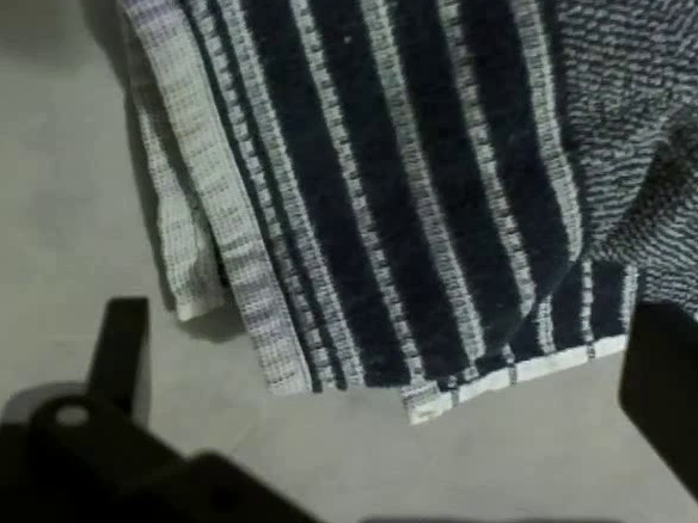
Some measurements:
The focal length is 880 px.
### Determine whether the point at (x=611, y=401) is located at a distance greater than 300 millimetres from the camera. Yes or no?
yes

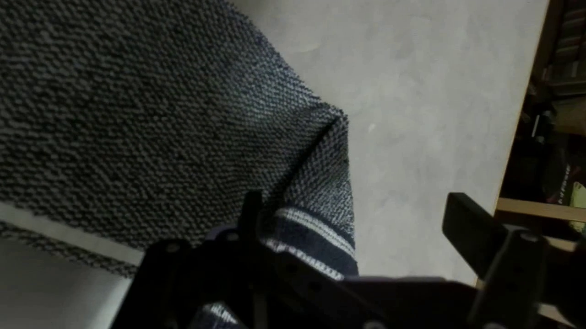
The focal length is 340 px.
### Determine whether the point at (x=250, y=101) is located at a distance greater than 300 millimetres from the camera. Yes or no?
no

